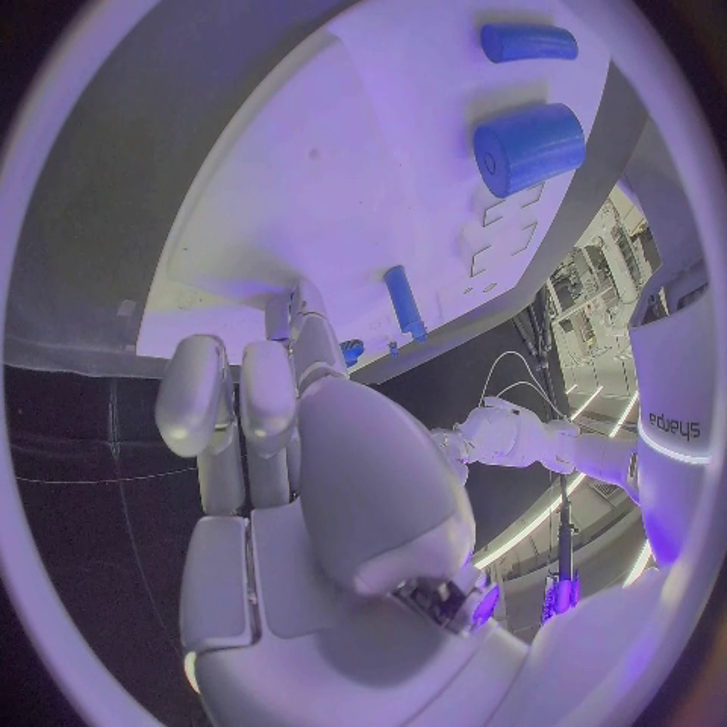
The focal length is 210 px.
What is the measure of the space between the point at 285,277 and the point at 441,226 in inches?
4.69

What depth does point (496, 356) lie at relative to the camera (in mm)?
687

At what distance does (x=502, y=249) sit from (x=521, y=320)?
73.0 cm

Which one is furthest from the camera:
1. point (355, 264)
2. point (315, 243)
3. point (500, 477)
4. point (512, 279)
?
point (500, 477)

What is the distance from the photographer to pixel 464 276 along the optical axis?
0.210 meters

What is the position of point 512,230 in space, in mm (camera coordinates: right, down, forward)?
(132, -90, 129)

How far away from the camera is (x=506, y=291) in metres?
0.330

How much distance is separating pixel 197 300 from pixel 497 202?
0.222 meters

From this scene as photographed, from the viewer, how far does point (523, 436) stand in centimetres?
32.5

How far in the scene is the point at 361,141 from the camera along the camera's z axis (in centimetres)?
7.0

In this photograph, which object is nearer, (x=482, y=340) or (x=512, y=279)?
(x=512, y=279)

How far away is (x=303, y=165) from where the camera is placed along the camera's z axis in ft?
0.233

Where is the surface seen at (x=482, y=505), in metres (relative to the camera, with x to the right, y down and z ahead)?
(0.715, 0.645, 0.928)

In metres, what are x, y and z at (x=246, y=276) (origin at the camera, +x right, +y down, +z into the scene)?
(-0.070, -0.044, 0.114)

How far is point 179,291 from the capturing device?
0.105 metres

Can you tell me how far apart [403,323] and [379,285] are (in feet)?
0.183

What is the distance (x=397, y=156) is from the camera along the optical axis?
0.266 feet

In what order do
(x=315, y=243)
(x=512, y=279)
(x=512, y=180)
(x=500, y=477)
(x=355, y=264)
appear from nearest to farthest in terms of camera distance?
(x=512, y=180), (x=315, y=243), (x=355, y=264), (x=512, y=279), (x=500, y=477)

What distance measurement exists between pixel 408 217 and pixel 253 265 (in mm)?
102

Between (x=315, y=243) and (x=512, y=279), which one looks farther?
(x=512, y=279)

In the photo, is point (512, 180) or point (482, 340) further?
point (482, 340)

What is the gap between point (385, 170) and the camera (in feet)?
0.285

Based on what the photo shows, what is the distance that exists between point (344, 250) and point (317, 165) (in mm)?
57
